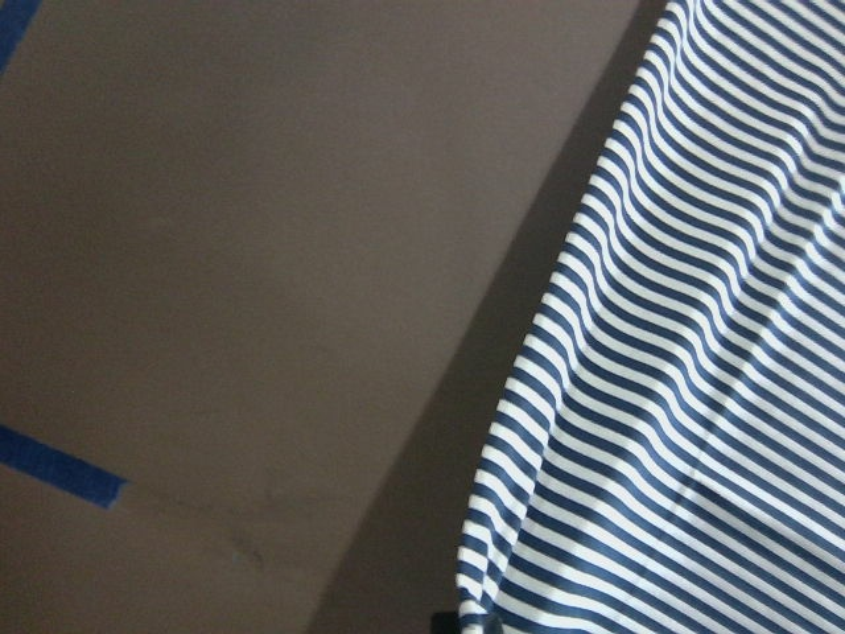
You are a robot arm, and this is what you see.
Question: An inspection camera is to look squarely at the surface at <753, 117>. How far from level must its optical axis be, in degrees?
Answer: About 82 deg.

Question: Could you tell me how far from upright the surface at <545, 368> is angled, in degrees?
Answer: About 62 deg.

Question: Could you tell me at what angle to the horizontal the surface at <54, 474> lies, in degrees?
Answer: About 0 deg.

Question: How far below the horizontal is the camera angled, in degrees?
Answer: About 84 deg.

